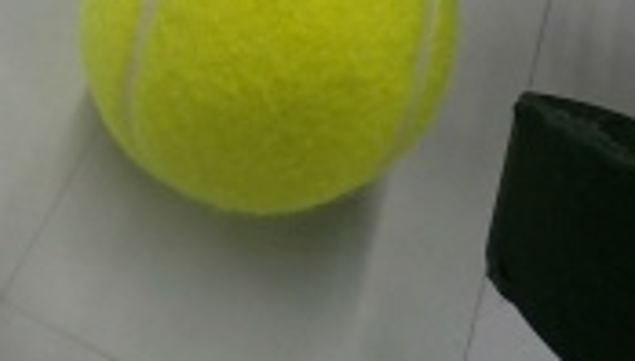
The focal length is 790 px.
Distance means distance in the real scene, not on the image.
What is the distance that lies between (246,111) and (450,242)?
8.5 cm

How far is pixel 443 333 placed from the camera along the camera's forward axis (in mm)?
182

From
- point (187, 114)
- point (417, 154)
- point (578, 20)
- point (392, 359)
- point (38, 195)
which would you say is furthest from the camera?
point (578, 20)

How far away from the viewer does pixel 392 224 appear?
189 mm

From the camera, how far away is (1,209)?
14.7cm

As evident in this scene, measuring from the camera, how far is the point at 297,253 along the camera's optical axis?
0.570 feet

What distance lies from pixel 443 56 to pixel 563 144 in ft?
0.196

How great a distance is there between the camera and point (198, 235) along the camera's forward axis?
0.165 meters

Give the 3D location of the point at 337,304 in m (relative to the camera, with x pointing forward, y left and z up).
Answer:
(0.173, -0.004, -0.026)

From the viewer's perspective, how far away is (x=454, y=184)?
203 mm

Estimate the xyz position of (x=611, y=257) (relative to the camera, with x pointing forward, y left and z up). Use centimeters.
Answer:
(8.1, -2.7, -0.7)

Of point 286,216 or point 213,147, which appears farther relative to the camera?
point 286,216

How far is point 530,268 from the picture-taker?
0.301 feet

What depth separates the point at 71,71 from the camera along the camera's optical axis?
168mm

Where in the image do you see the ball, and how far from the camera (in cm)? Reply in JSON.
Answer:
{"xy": [268, 27], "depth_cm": 12.1}

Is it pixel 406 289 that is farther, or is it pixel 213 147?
pixel 406 289

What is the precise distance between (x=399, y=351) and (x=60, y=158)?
0.083m
